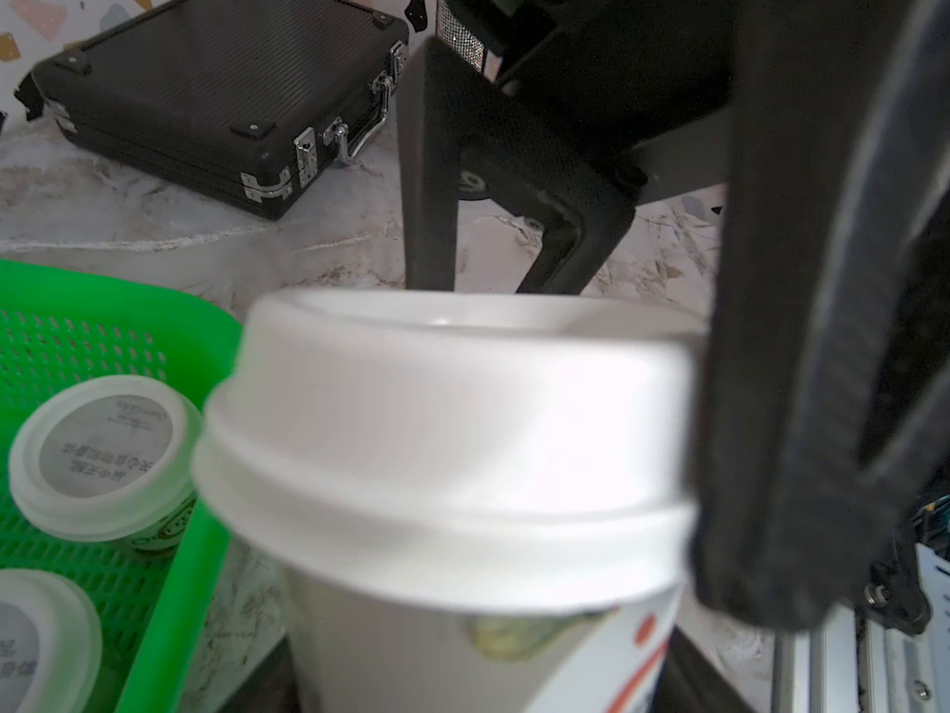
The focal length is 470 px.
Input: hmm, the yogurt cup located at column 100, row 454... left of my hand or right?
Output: left
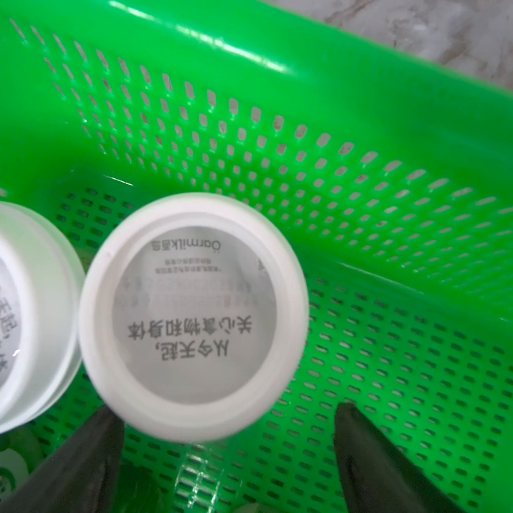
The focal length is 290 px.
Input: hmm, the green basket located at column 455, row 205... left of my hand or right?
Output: right
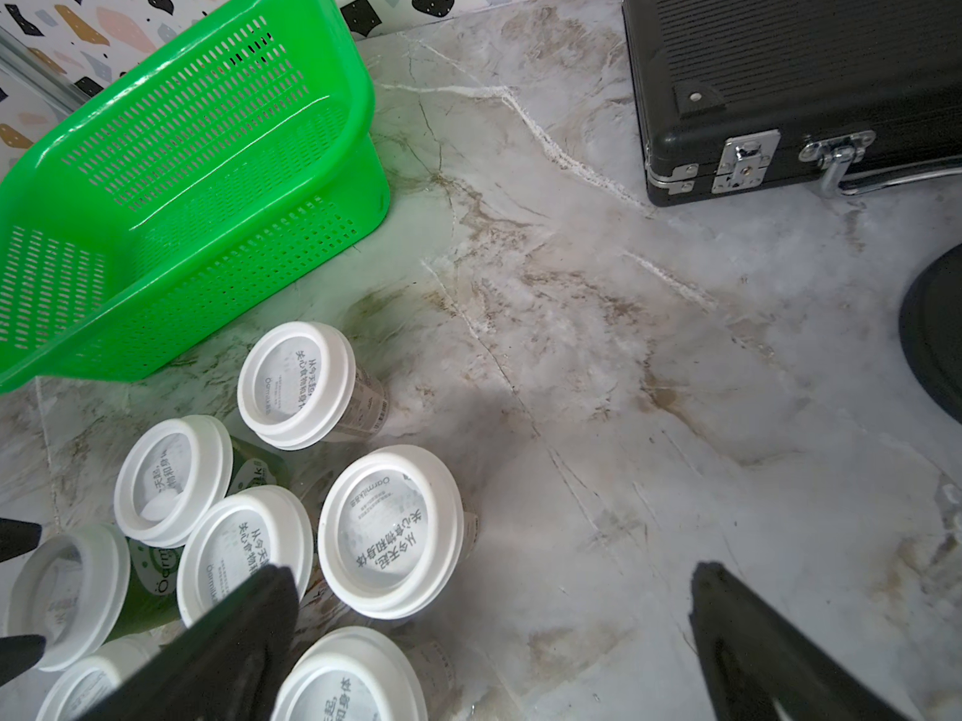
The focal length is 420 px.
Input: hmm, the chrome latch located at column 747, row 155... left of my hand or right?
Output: right
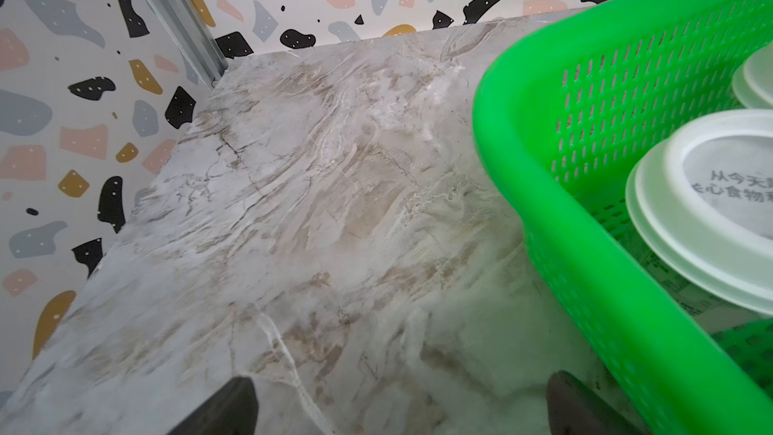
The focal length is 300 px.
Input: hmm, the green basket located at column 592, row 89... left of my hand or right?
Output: right
